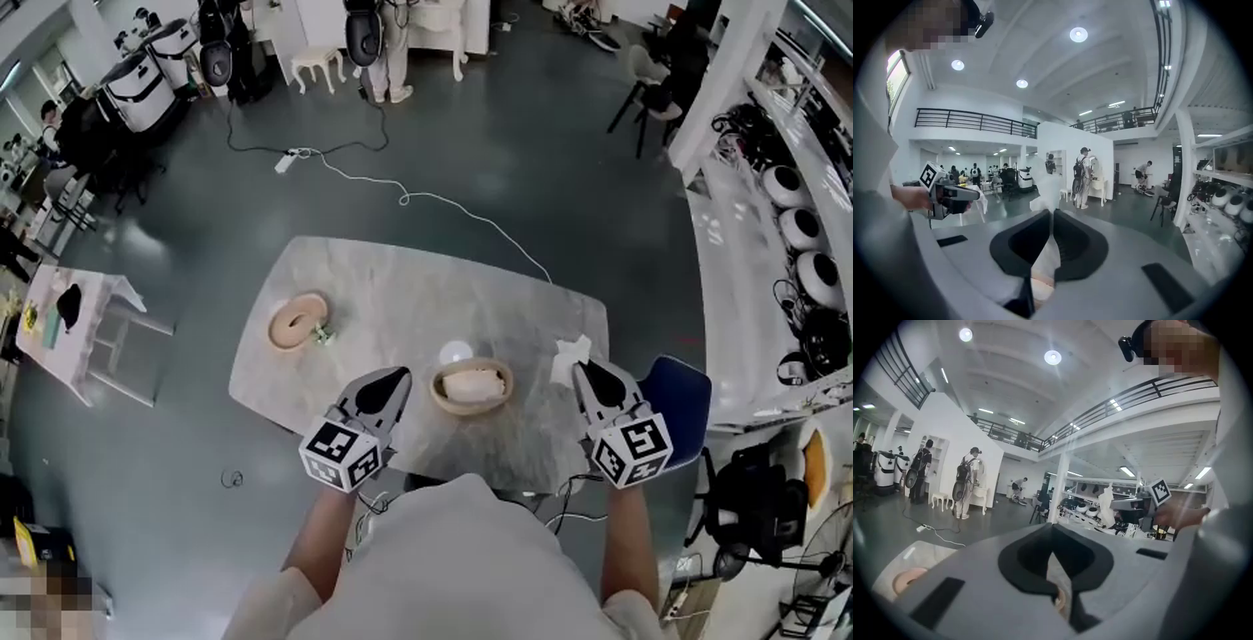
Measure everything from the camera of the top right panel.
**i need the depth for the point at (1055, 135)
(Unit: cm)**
The depth is 426.0 centimeters.

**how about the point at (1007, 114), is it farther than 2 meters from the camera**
Yes.

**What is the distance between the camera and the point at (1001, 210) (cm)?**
The depth is 231.0 centimeters.

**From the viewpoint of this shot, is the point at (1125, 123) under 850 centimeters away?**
Yes.

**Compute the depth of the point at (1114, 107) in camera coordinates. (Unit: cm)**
It's 598.4 centimeters away.

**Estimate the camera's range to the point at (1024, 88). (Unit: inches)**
Looks like 177.8 inches.

